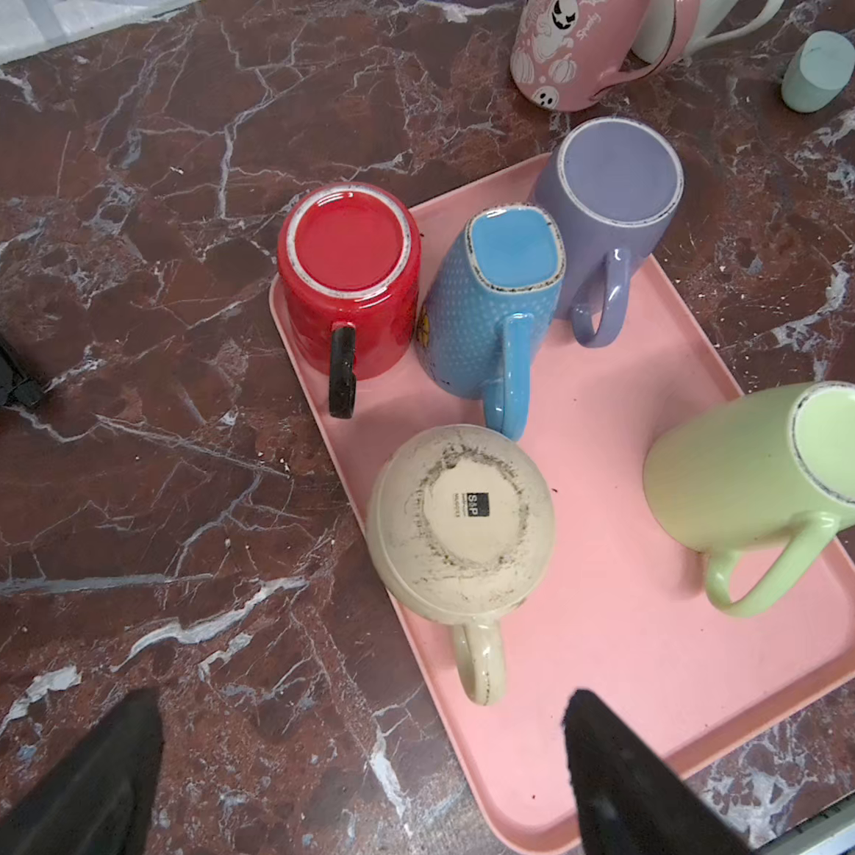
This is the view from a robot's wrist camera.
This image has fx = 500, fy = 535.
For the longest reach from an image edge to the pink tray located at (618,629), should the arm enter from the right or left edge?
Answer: left
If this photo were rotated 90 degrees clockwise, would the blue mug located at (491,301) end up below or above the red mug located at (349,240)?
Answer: below
